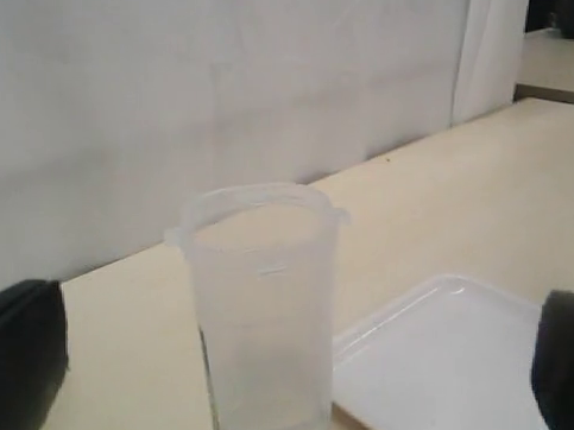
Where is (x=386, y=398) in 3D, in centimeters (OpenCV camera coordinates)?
(6.7, 12.4, 39.8)

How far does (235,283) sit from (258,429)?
0.288ft

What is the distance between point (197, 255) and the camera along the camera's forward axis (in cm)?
24.9

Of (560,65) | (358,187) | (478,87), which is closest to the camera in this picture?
(358,187)

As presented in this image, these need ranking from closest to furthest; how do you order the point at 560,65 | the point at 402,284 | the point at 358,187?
the point at 402,284 < the point at 358,187 < the point at 560,65

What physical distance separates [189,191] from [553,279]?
372 mm

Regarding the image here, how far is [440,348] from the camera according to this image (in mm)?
442

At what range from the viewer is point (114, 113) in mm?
553

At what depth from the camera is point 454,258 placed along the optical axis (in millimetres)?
565

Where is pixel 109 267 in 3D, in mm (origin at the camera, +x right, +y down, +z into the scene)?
(-174, 52, 588)

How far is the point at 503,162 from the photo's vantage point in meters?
0.789

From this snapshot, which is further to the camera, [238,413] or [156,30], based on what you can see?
[156,30]

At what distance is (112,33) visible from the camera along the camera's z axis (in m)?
0.529

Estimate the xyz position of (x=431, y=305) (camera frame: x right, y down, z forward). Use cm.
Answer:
(12.2, 7.7, 49.3)

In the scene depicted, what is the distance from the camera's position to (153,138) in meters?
0.588

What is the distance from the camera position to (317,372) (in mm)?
294

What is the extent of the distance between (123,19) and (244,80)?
15.0 cm

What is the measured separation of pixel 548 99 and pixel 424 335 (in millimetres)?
818

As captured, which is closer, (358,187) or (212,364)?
(212,364)

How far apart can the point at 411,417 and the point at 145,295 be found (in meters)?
0.268

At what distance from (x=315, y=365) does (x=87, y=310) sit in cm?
29.8

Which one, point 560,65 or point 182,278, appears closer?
point 182,278

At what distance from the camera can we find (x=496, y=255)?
0.564m
